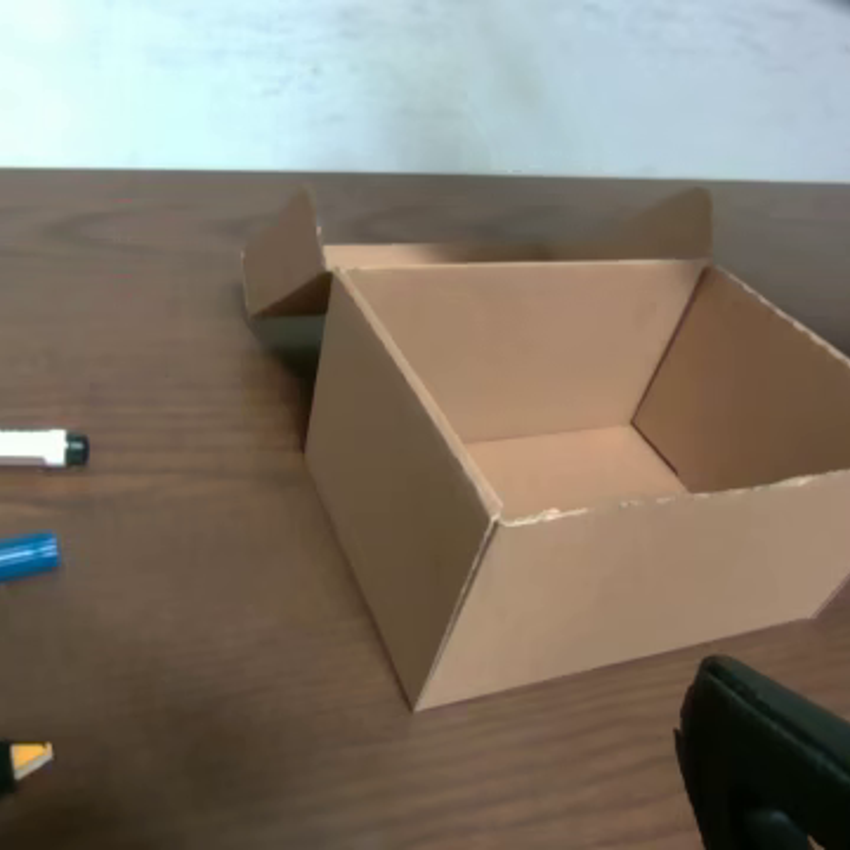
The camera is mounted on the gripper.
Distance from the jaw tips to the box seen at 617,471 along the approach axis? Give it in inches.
around 10.5 inches

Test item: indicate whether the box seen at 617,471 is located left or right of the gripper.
right

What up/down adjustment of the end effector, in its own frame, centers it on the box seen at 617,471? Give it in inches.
4.6 inches down

